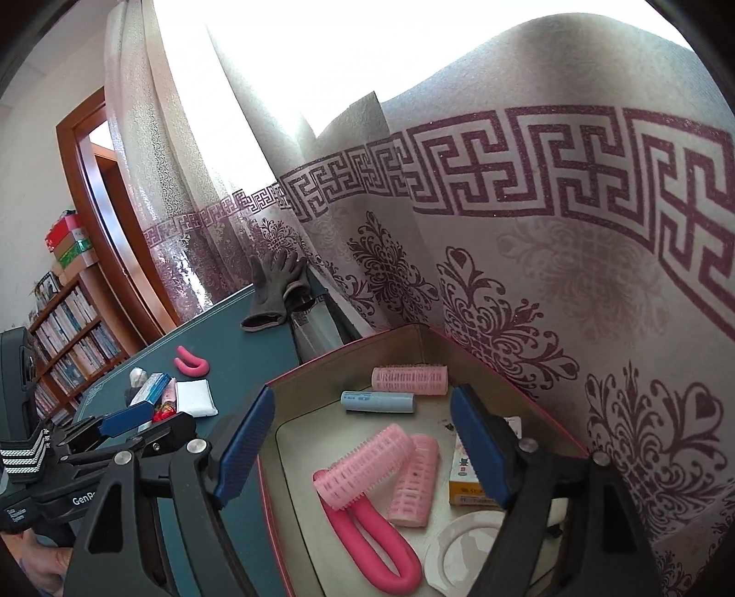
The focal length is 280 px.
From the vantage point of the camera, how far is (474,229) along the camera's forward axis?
0.131m

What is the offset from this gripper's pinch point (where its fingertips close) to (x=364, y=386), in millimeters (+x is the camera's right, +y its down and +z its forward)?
(1, 39, 157)

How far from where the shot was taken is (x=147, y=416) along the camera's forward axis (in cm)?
18.9

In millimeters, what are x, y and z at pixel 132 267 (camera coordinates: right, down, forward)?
(-1410, -282, 1300)

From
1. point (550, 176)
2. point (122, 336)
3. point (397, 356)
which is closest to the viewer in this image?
point (550, 176)

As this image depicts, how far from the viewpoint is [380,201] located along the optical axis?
0.246 meters

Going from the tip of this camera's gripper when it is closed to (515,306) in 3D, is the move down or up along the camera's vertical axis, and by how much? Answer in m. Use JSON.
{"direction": "up", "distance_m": 0.041}

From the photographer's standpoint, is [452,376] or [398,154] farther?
[452,376]

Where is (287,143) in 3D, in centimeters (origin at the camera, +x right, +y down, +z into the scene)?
(-6.4, -14.7, 20.5)

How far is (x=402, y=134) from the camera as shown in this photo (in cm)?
12.3

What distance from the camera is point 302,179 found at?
8.79 inches

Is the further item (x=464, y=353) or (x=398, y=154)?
(x=464, y=353)

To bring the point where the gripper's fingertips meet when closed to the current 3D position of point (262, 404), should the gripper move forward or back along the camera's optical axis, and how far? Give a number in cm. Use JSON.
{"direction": "back", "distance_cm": 3.1}

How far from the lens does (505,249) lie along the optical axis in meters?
0.125

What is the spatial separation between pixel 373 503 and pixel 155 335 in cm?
175.2

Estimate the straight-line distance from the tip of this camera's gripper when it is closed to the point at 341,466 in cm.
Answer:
7.6

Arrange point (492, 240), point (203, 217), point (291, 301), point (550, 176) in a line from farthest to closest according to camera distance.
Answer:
1. point (203, 217)
2. point (291, 301)
3. point (492, 240)
4. point (550, 176)

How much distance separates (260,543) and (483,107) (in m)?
0.329

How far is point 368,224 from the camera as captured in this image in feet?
0.973

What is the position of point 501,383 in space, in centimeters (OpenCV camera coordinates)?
(10.2, 5.1, 18.4)

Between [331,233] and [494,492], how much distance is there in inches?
9.44

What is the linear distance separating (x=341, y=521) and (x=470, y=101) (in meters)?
0.251

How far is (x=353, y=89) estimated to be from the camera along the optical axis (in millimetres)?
171

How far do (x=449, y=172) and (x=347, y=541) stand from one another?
0.744ft

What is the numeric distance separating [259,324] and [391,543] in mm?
404

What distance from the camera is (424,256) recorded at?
23.2cm

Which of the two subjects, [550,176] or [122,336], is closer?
[550,176]
